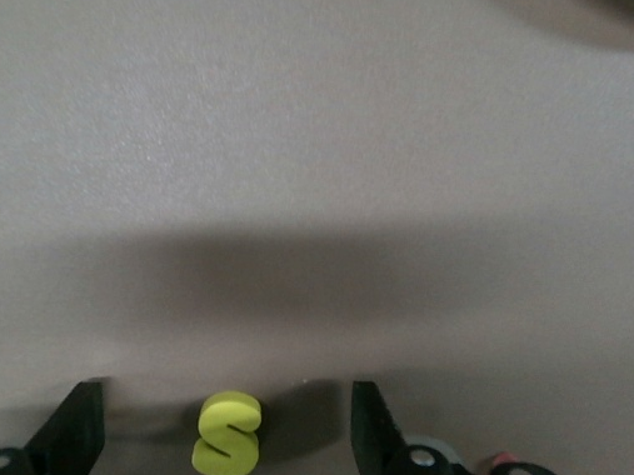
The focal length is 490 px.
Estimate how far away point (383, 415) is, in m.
0.128
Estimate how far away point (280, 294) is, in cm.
15.8
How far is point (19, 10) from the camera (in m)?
0.151
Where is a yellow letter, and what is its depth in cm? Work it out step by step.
Location: (226, 436)
Opposite edges: (198, 433), (257, 437)
Size in the image = √((257 − 198)² + (437 − 433)²) = 59 px
Physical size ≈ 1.9 cm
Distance from the camera = focal length × physical size ÷ size in the image = 490 × 1.9 ÷ 59 = 15.8 cm
